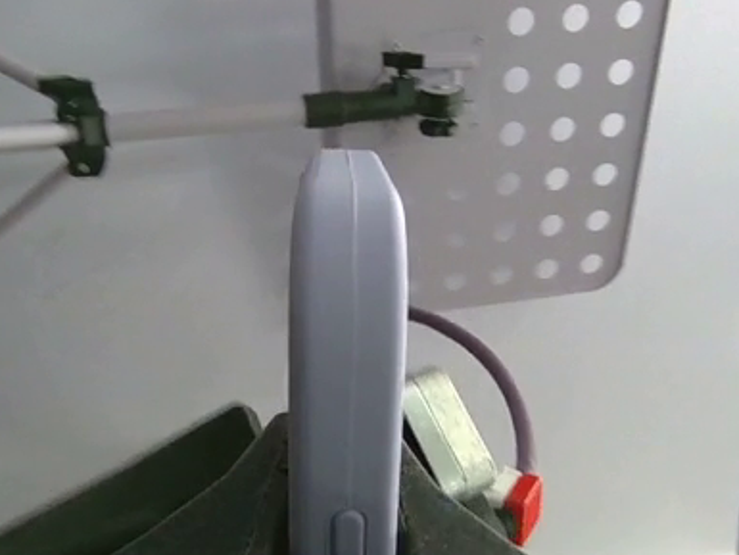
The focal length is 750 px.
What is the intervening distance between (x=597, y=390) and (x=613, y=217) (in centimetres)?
23.6

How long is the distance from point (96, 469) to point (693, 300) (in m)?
0.66

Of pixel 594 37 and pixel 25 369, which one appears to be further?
pixel 25 369

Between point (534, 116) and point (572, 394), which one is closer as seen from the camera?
point (534, 116)

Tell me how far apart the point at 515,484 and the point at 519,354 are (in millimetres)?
578

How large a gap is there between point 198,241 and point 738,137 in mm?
554

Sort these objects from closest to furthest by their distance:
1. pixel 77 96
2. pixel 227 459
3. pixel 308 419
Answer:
pixel 308 419, pixel 227 459, pixel 77 96

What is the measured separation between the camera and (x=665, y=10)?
60.0cm

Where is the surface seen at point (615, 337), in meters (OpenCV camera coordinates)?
(0.266, 0.066, 0.819)

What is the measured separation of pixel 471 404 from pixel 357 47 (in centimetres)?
40.3

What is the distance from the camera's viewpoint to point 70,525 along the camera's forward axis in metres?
0.20

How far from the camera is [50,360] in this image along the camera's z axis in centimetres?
71.2

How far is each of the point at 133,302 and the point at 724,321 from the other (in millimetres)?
633

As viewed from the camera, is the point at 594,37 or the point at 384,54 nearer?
the point at 384,54

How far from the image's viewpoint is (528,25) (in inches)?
23.04

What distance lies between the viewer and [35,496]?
74.1 centimetres

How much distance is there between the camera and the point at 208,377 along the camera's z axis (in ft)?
2.44

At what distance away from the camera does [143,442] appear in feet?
2.45

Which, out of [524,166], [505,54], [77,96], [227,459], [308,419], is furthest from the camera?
[524,166]

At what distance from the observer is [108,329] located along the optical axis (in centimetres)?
71.6

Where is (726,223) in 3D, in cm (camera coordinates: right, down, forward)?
(37.7, -5.5, 81.1)

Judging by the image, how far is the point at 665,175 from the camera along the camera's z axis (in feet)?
2.58

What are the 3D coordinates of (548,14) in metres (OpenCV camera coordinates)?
(0.133, -0.195, 0.584)
